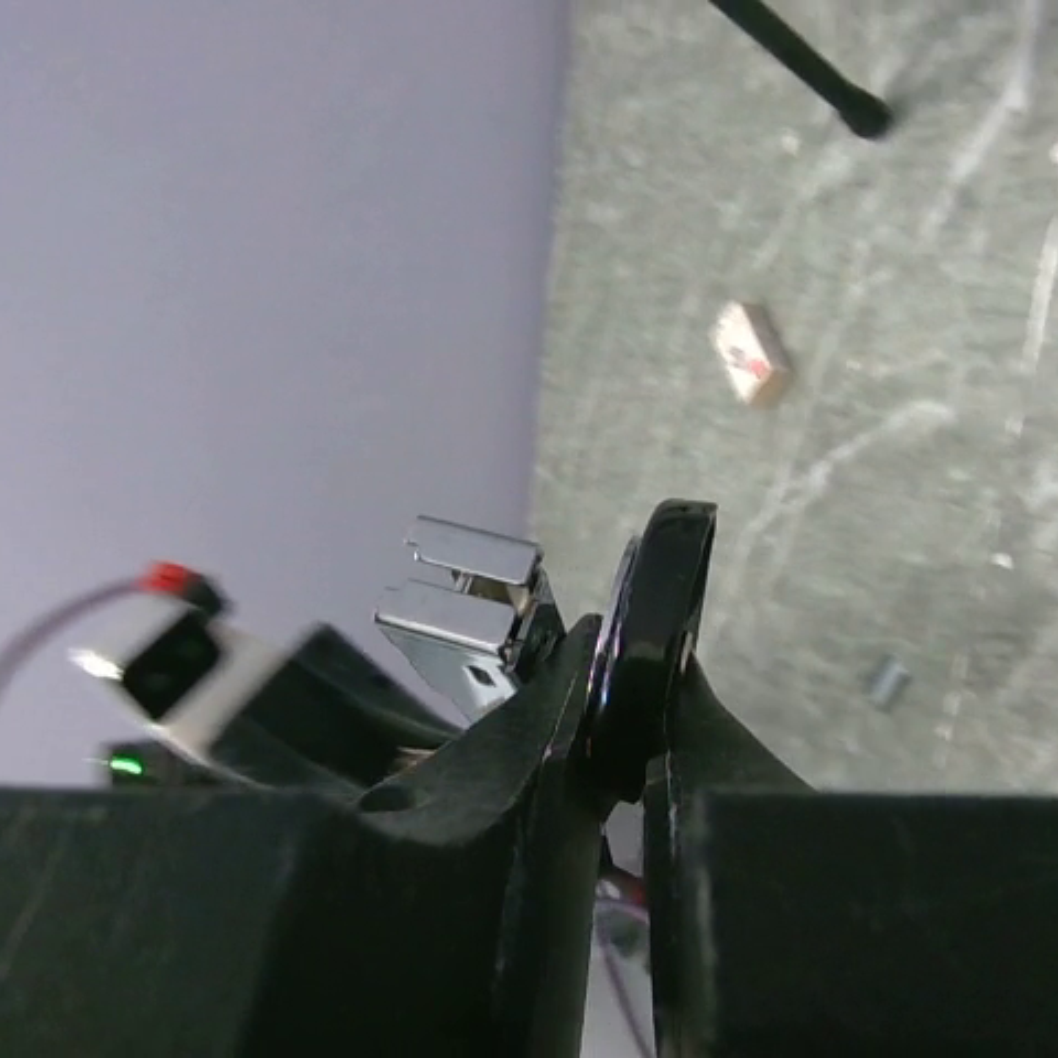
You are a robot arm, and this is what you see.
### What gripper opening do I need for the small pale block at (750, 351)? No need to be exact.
3 centimetres

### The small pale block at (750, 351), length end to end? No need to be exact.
6 centimetres

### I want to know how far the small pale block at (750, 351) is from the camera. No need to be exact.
48 centimetres

